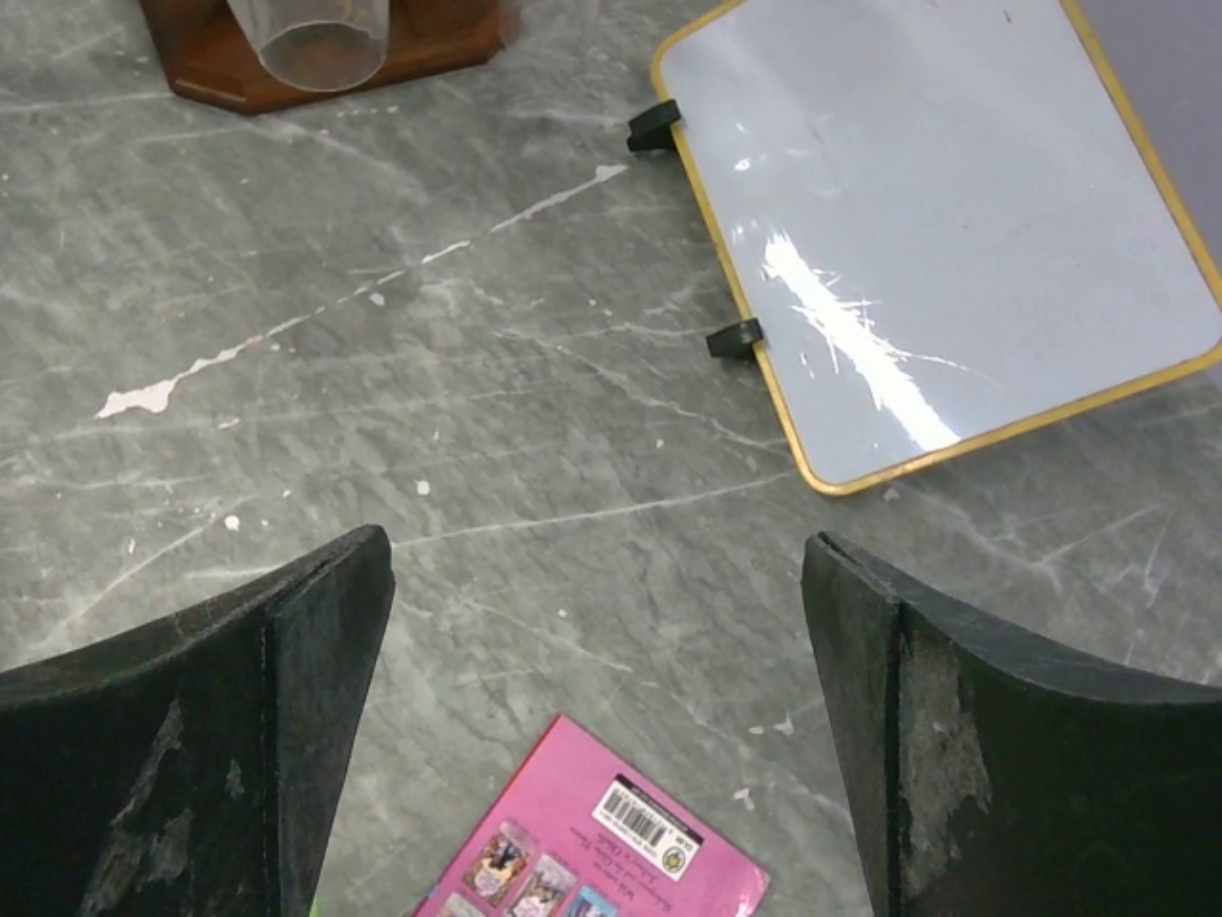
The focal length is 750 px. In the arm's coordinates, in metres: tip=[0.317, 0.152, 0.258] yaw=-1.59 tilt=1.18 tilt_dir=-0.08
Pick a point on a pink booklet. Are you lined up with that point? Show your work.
Pink booklet: at (579, 839)
Where the gripper would land if lowered vertically: (538, 625)
Gap right in the picture ≈ 0.023 m
Gap up in the picture ≈ -0.100 m
Picture right, in the arm's axes = (cos(yaw), sin(yaw)) = (cos(-1.59), sin(-1.59)) = (-0.019, -1.000)
Picture up, in the arm's axes = (-sin(yaw), cos(yaw)) = (1.000, -0.019)
Move = gap right · picture right + gap up · picture up = 0.023 · (-0.019, -1.000) + (-0.100) · (1.000, -0.019) = (-0.100, -0.021) m
Target = tip + move = (0.317, 0.152) + (-0.100, -0.021) = (0.217, 0.131) m
Length of the move = √((-0.100)² + (-0.021)²) = 0.102 m
Lined up (within 0.02 m)? 0.102 ≥ 0.02, so no
